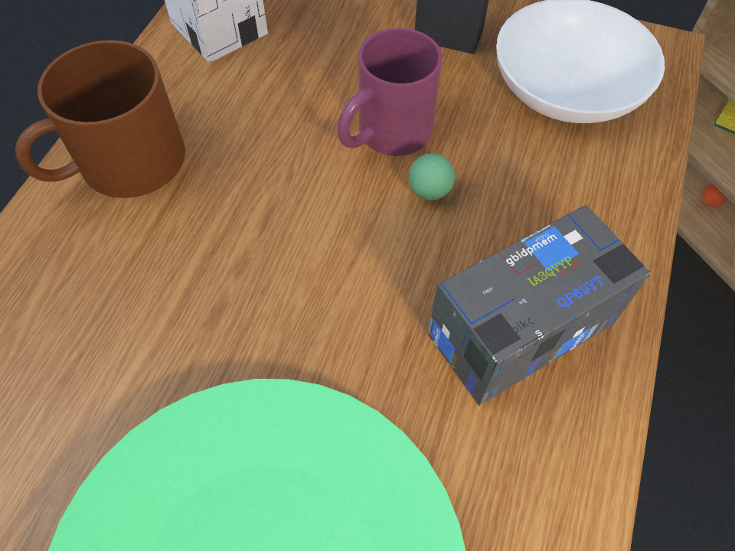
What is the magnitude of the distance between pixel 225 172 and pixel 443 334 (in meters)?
0.246

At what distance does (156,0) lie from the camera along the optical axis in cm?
203.3

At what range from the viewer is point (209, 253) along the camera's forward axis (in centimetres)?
53.6

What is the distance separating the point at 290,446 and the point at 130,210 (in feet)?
0.817

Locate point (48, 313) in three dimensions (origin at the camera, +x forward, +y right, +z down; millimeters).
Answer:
(508, -244, 29)

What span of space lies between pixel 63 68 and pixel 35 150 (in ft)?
4.459

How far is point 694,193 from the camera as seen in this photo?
1.645 metres

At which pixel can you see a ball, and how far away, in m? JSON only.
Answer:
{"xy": [432, 177], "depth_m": 0.534}

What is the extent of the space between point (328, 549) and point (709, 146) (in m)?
1.391

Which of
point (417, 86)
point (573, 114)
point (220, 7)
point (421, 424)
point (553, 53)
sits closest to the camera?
point (421, 424)

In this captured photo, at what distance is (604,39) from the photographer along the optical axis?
25.24 inches

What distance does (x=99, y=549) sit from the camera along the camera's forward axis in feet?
1.345

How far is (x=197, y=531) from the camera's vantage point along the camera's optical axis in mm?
425

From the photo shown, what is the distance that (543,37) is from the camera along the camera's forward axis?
0.647m

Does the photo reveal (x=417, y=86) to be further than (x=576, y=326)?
Yes

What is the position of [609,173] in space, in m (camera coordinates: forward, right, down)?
(0.580, 0.211, -0.089)

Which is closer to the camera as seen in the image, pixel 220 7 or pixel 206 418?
pixel 206 418

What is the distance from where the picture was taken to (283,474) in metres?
0.444
